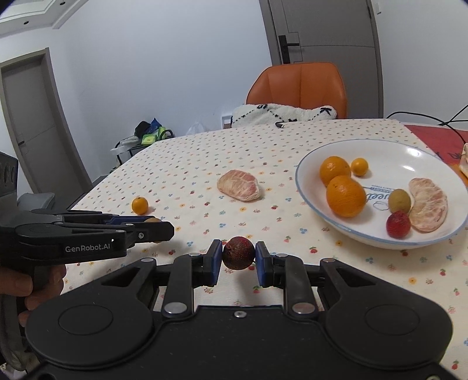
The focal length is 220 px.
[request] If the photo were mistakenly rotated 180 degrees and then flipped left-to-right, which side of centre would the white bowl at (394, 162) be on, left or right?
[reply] Right
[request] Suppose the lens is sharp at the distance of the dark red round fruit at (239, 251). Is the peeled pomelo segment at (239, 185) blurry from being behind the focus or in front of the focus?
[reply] Behind the focus
